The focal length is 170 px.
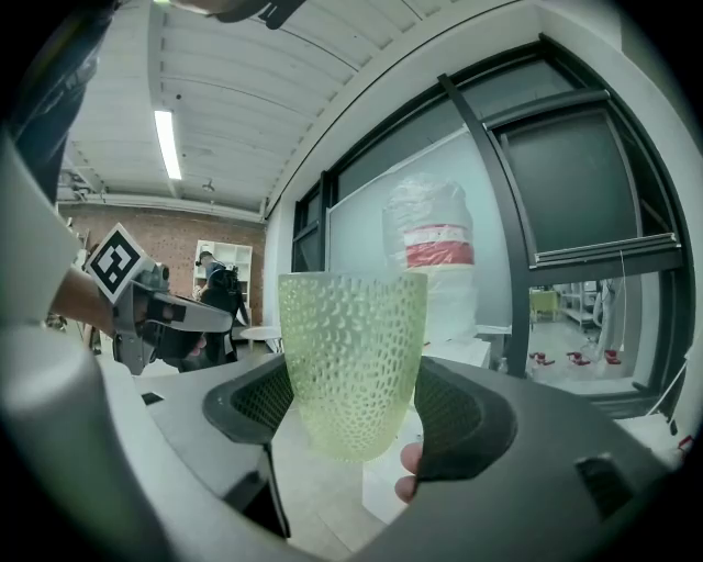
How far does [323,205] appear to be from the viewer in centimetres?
191.7

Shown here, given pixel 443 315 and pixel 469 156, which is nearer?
pixel 443 315

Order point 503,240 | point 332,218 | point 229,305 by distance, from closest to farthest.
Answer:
point 503,240 < point 229,305 < point 332,218

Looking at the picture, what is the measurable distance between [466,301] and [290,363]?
0.410 meters

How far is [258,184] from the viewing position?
2508 millimetres

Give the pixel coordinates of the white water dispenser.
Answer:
[446,329]

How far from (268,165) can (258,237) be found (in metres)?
1.626

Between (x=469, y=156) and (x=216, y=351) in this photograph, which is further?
(x=216, y=351)

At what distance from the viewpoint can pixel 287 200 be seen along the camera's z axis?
8.599ft

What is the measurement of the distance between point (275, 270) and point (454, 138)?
8.637ft

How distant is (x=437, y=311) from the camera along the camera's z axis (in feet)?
1.144

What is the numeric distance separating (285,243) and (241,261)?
112.1cm

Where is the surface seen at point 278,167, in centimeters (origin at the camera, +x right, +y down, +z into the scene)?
(-116.7, -169.4, 218.8)

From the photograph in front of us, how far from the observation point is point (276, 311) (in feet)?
7.486

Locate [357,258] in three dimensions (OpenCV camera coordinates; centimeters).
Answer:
(3.7, -16.0, 149.8)

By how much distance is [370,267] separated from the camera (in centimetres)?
136.1

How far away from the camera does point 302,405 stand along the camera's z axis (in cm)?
7.3

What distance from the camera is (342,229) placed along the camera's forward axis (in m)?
1.712
